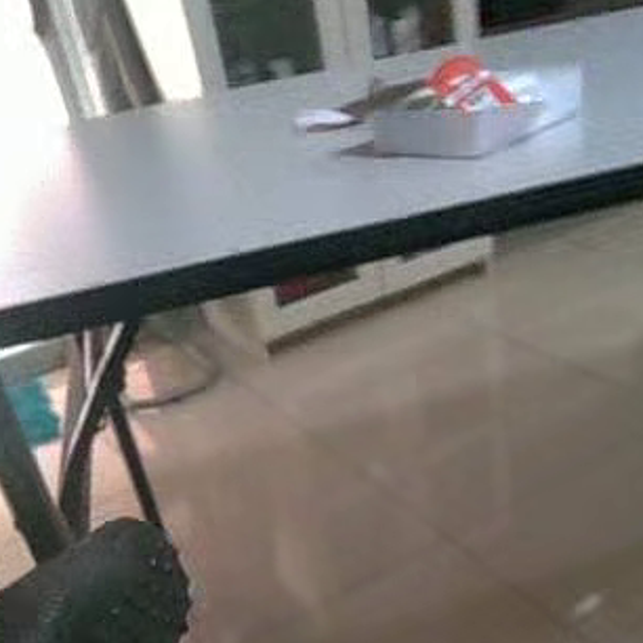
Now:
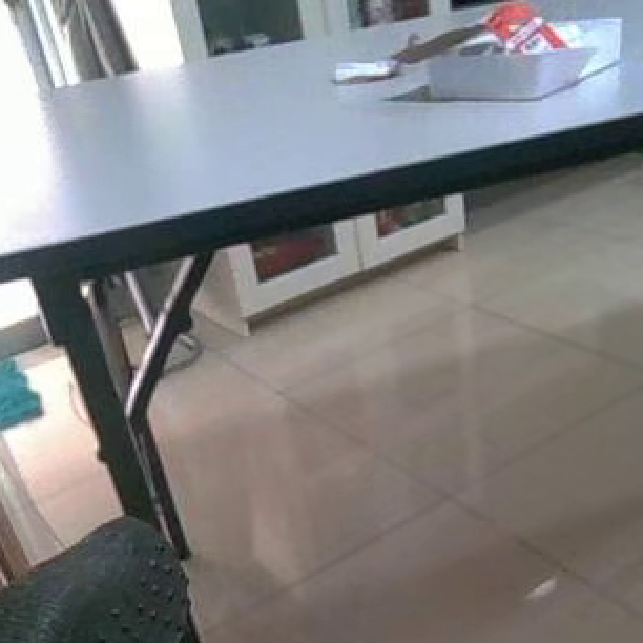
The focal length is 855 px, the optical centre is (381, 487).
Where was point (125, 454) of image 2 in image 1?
[48, 522]
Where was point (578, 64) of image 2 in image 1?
[524, 120]
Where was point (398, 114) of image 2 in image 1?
[346, 170]
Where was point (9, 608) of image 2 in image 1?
on the gripper
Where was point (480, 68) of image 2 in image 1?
[419, 125]
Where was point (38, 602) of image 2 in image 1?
on the gripper
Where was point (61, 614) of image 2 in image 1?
on the gripper
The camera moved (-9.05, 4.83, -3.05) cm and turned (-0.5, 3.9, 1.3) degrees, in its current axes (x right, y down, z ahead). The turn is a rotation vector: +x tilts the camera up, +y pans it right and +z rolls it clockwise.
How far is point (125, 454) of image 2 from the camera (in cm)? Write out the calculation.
Same point in image 1: (48, 522)
Lens distortion: small
Corrected for the turn = (48, 522) rotated by (0.5, -3.9, -1.3) degrees = (-20, 524)
Disparity in x = -20 - 125 = -145 px
Pixels from centre = -20 - 381 = -401 px
Depth = (focal length * move right - pixels from centre * move ahead) / disparity = (855 * (-9.05) - (-401) * (-3.05)) / (-145) = (-7737.75 - 1223.05) / (-145) = -8960.8 / (-145) = 61.8 cm
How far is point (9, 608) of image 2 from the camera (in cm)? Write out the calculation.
Same point in image 1: it moves with the camera, so can't triangulate
Estimated depth ~ 7.5 cm
